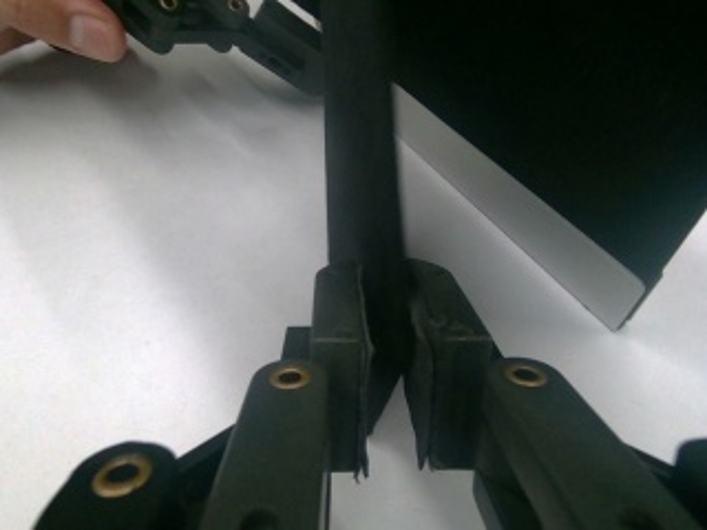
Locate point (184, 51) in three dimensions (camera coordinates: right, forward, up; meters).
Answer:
(-0.083, 0.233, 0.105)

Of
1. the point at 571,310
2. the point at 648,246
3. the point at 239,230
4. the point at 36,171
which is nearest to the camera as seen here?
the point at 648,246

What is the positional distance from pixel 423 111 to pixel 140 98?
131mm

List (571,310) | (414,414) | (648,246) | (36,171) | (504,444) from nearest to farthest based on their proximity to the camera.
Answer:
(504,444)
(414,414)
(648,246)
(571,310)
(36,171)

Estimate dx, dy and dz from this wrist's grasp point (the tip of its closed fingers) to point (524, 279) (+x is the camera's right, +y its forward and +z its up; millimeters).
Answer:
(47, 37, 2)

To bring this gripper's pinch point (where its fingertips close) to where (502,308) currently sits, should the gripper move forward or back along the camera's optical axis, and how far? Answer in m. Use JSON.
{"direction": "forward", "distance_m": 0.032}

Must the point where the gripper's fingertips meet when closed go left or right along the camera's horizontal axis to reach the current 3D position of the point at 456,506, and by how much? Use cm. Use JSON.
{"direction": "right", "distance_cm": 1.9}

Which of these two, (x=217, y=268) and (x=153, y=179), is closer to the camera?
(x=217, y=268)

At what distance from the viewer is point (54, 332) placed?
0.146 meters

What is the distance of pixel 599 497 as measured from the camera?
0.156ft

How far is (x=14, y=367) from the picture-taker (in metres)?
0.140

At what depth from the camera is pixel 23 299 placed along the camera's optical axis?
0.504 ft

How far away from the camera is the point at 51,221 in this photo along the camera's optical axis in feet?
0.566

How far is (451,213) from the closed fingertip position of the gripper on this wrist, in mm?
65

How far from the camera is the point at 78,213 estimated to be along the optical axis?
0.572 feet

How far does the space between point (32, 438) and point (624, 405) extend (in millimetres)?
158

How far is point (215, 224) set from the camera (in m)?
0.168

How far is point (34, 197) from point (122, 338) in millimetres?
81

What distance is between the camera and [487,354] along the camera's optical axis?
0.240ft

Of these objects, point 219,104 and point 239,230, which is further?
point 219,104

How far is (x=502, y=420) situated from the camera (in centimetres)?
6.4

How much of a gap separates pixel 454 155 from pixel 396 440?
0.094m

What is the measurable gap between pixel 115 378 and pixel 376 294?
0.089 metres

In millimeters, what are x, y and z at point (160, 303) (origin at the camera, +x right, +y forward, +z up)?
(-61, 150, -12)

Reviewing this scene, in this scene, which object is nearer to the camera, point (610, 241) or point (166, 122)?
point (610, 241)

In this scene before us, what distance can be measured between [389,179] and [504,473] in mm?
54

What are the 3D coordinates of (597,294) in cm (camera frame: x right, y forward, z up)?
(6.9, 13.7, -0.8)
